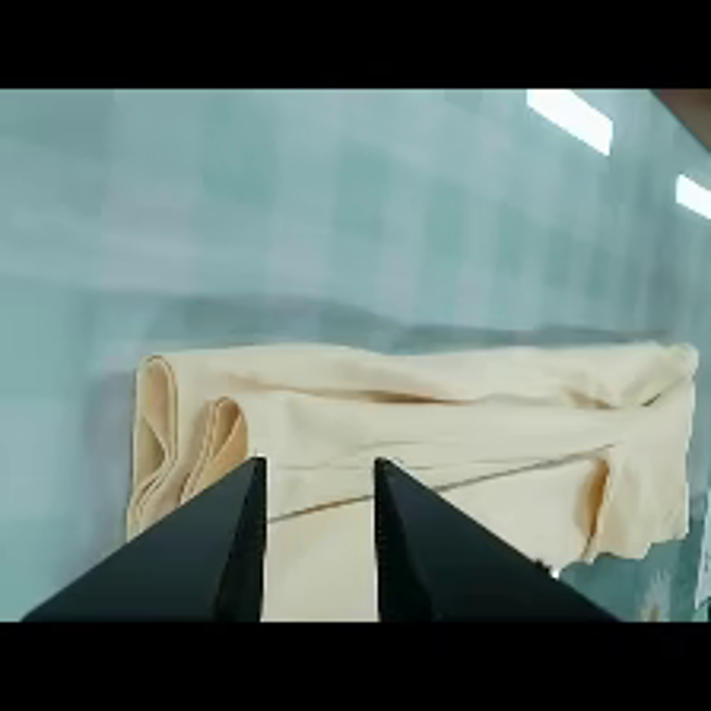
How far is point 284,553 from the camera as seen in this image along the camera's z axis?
13.34 inches

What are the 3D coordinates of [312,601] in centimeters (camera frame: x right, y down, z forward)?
(-0.9, 11.0, 35.9)

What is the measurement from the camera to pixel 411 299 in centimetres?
40.1

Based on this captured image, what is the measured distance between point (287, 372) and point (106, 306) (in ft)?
0.294

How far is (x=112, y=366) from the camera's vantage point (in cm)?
26.8

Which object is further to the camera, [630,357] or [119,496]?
[630,357]

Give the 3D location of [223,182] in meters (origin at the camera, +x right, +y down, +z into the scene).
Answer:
(-0.041, -0.071, 0.294)

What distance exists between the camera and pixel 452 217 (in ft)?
1.376

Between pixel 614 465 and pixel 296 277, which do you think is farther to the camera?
pixel 614 465

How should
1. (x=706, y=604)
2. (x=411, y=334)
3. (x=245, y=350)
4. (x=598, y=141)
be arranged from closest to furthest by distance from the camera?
(x=245, y=350) → (x=411, y=334) → (x=598, y=141) → (x=706, y=604)

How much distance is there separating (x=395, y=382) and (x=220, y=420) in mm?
112

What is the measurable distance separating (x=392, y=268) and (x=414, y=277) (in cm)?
2.1

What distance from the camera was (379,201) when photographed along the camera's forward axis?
368 millimetres

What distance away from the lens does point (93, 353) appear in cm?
26.2

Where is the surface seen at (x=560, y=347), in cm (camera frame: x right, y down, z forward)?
(16.7, -1.5, 55.6)

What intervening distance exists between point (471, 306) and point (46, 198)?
27.1cm

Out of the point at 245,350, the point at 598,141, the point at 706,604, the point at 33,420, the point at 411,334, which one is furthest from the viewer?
the point at 706,604

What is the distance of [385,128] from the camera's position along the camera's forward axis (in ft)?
1.190

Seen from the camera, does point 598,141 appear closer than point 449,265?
No

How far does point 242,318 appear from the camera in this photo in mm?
312

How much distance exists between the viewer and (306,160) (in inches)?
12.80

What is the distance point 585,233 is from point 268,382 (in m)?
0.339

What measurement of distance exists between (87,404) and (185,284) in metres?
0.058
